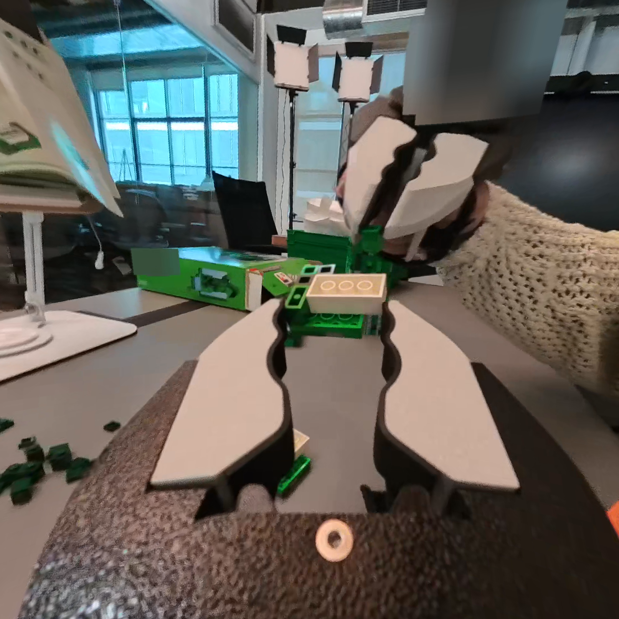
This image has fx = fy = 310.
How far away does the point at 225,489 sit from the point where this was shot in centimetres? 6.2 cm.
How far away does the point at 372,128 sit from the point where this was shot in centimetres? 17.8 cm.
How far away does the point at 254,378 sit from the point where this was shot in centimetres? 8.7 cm.
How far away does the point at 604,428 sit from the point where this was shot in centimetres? 26.8 cm.
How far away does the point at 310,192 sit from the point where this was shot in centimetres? 456.2 cm.
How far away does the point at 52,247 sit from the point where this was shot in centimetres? 262.1 cm.
